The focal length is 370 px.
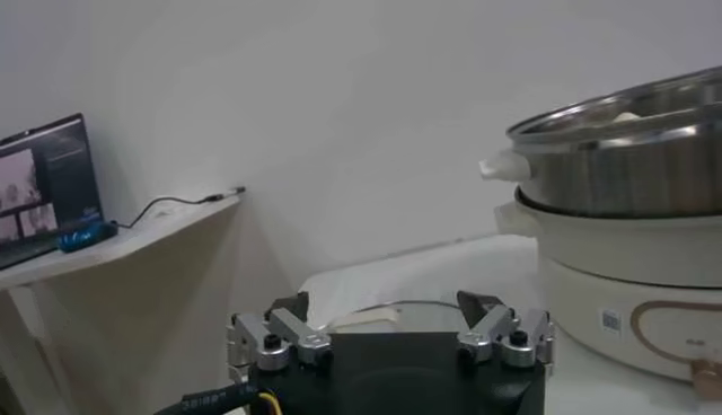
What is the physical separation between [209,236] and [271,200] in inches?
6.84

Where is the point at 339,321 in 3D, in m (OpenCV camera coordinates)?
(-0.038, 0.164, 0.549)

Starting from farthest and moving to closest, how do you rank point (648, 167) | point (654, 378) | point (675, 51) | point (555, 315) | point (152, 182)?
point (152, 182) → point (675, 51) → point (555, 315) → point (654, 378) → point (648, 167)

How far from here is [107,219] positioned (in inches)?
33.31

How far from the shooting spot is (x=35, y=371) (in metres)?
0.888

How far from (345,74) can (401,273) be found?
381 millimetres

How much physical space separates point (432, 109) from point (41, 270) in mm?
654

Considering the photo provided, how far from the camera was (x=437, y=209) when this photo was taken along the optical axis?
28.79 inches

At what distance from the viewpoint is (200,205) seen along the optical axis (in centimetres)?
69.4

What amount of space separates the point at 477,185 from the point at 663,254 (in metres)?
0.450

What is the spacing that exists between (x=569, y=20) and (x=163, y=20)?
746 millimetres

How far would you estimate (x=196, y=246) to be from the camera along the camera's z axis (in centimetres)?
83.1

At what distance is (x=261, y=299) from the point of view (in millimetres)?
843

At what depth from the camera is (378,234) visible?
0.762 meters

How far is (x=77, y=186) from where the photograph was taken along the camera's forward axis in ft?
2.541

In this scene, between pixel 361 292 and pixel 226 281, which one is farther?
pixel 226 281

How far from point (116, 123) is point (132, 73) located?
0.113 m

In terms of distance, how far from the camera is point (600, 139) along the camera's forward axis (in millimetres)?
267

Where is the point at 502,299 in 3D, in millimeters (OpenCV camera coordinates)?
(184, 118, 494)

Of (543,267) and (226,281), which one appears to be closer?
(543,267)

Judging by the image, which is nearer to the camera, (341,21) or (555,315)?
(555,315)

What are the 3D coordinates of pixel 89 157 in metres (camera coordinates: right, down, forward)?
(-0.577, -0.112, 0.769)

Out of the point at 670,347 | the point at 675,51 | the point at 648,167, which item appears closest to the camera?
the point at 648,167
